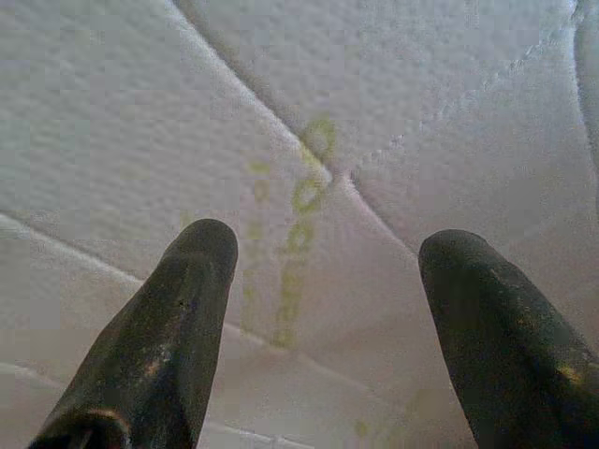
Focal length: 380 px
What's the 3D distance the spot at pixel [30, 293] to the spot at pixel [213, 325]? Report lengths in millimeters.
172
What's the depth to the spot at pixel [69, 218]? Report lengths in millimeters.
169
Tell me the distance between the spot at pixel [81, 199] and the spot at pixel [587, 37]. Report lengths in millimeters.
224
